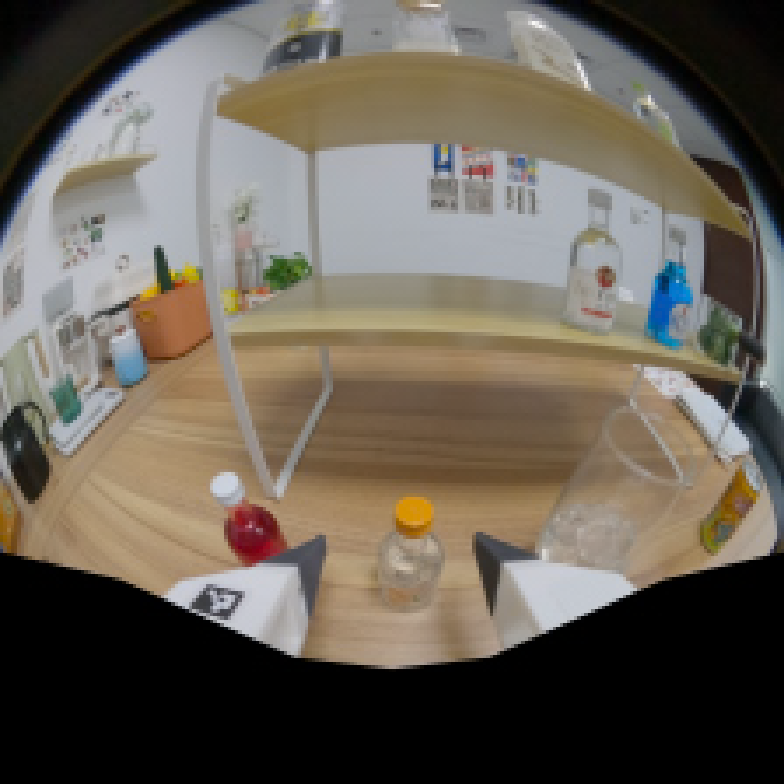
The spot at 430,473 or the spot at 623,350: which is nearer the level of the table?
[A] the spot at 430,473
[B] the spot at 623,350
A
